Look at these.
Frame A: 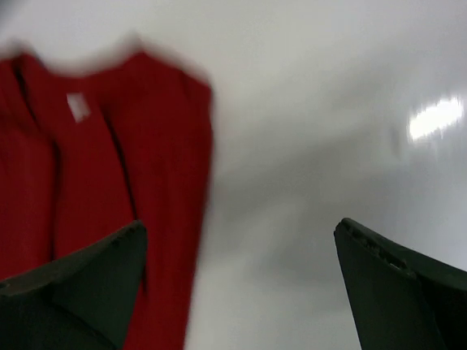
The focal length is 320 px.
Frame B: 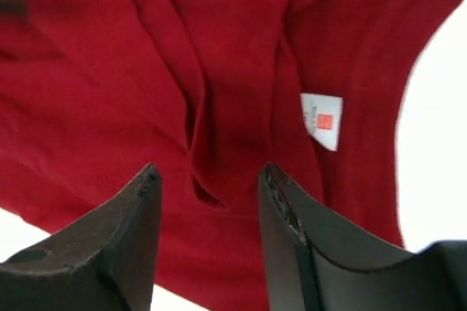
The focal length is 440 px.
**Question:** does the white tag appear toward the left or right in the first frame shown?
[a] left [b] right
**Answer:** a

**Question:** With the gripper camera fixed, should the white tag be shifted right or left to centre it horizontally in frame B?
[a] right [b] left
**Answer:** b

